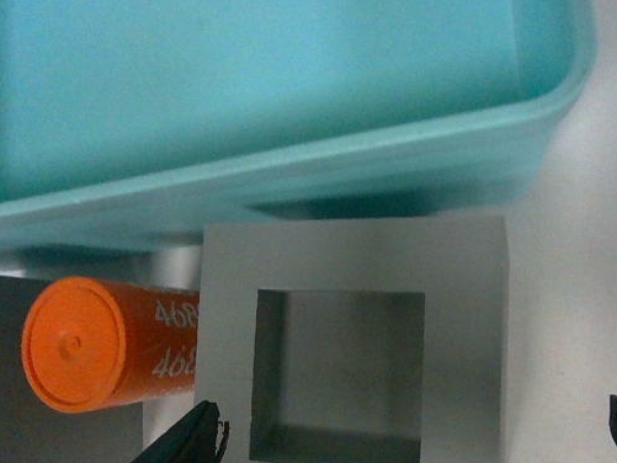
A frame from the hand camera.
If the photo were rotated 180 degrees, which side of the square-recess cube at 468,314 would the cylinder at 88,345 be on, right or left? Answer: right
After img = np.flipud(img), which side of the square-recess cube at 468,314 is the cylinder at 88,345 on, left or right? Answer: left
